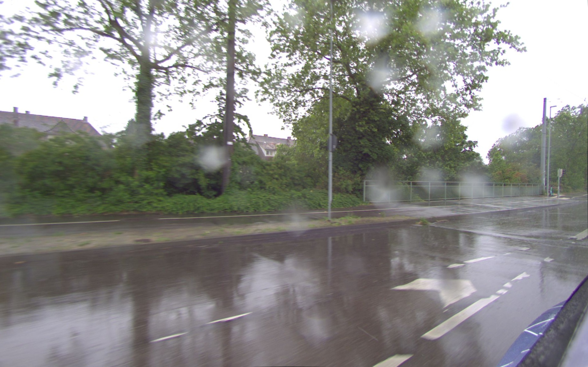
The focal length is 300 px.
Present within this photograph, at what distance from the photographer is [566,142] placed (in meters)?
46.2

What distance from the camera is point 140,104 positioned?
37.9ft

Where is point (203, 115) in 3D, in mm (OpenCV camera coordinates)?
(-4813, -3456, 16980)

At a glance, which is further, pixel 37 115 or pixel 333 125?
pixel 37 115

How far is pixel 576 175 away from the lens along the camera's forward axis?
46288mm

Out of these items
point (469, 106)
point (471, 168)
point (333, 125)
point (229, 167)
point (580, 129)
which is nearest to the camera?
point (229, 167)

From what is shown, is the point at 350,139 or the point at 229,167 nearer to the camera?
the point at 229,167

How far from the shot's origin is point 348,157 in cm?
1799

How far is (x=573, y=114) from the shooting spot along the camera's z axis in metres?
43.7

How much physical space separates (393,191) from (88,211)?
651 inches

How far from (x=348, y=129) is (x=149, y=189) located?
1127 centimetres

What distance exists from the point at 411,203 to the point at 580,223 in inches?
279

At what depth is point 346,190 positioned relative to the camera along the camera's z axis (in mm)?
17369

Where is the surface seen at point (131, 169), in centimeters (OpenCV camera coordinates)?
(-632, -39, 1210)

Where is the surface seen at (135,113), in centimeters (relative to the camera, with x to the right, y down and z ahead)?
(-597, -247, 1172)

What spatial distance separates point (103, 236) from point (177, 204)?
15.0 ft

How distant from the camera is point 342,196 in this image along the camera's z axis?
615 inches

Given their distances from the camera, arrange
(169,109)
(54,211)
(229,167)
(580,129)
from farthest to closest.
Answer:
(580,129) → (169,109) → (229,167) → (54,211)

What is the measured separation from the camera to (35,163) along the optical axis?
10.0 m

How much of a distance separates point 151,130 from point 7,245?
6.55 meters

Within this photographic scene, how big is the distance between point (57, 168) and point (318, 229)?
889 centimetres

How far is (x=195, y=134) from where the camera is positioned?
17307mm

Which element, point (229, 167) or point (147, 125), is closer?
point (147, 125)
